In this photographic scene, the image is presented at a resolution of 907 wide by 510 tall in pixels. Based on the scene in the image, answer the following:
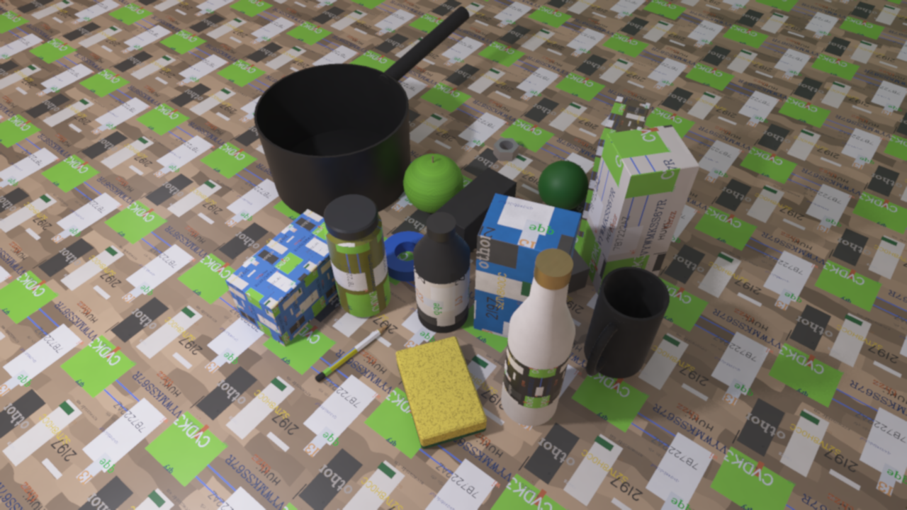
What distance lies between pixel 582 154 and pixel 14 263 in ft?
2.544

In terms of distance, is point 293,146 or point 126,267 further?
point 293,146

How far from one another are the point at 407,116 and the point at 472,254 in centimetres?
19.7

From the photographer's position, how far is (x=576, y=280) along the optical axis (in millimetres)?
774

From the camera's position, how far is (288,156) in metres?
0.789

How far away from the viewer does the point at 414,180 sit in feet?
2.722

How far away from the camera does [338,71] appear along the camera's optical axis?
35.89 inches

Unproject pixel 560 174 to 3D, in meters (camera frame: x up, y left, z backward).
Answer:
(0.104, -0.138, -0.832)

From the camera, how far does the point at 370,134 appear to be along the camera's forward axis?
3.208 ft

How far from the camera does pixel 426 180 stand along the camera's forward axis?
2.699ft

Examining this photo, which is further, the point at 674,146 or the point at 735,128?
the point at 735,128

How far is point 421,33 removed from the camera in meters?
1.170

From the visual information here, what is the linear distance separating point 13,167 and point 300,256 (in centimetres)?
52.4

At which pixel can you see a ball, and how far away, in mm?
[563, 185], 830 mm

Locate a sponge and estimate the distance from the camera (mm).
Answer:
(440, 392), 672 mm

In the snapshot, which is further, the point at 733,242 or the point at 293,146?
the point at 293,146

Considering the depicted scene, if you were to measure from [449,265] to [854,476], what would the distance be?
0.453m

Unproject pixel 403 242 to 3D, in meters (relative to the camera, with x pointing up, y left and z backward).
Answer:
(0.016, 0.063, -0.817)

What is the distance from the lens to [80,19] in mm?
1203
